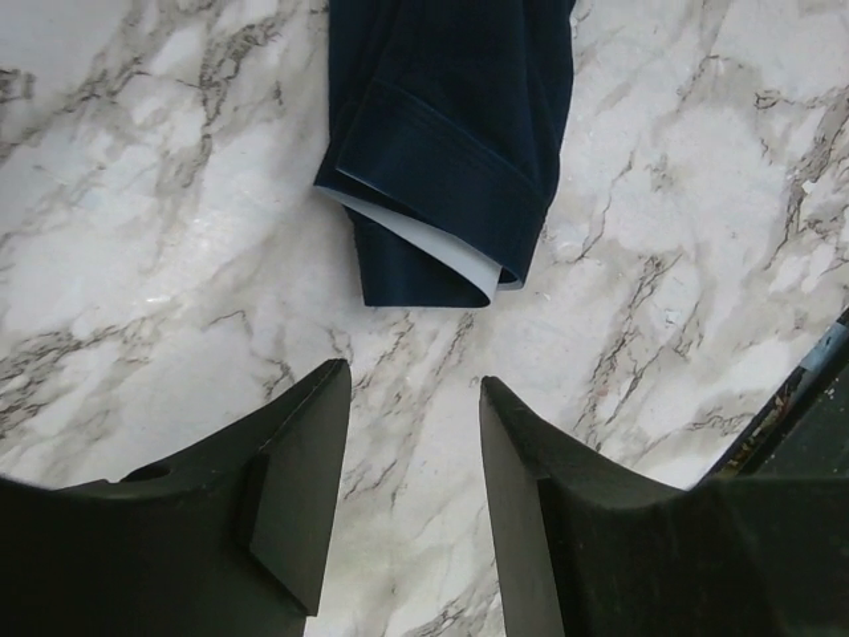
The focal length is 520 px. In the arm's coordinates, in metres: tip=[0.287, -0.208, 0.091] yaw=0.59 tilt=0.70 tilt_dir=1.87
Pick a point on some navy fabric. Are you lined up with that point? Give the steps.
Navy fabric: at (453, 92)
Going straight down, the gripper lands at: (372, 332)
Gap right in the picture ~ 0.025 m
Gap up in the picture ~ 0.089 m
Picture right, in the arm's axes = (cos(yaw), sin(yaw)) = (cos(0.59), sin(0.59)) = (0.831, 0.556)
Picture up, in the arm's axes = (-sin(yaw), cos(yaw)) = (-0.556, 0.831)
Move = gap right * picture right + gap up * picture up = 0.025 * (0.831, 0.556) + 0.089 * (-0.556, 0.831) = (-0.029, 0.088) m
Target = tip + move = (0.287, -0.208) + (-0.029, 0.088) = (0.258, -0.120) m
Length of the move = sqrt((-0.029)**2 + 0.088**2) = 0.093 m
Lined up (within 0.02 m)? 0.093 >= 0.02, so no
